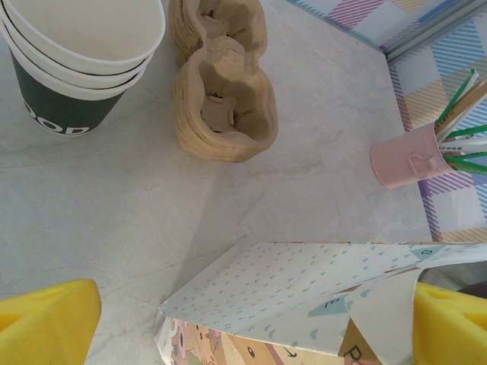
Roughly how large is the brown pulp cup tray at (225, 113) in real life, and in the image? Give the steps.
Physical size ≈ 12.8 cm
Edge pixels: (213, 38), (232, 161)
Size in pixels = √((232 − 213)² + (161 − 38)²) = 124 px
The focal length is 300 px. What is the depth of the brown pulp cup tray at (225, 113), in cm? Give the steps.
Depth = focal length × physical size / size in pixels = 300 × 12.8 / 124 = 31.0 cm
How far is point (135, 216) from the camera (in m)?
0.29
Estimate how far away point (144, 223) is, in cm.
29.5
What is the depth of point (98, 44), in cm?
17.5
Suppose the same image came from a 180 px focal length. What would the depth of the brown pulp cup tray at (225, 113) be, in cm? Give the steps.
Depth = focal length × physical size / size in pixels = 180 × 12.8 / 124 = 18.6 cm
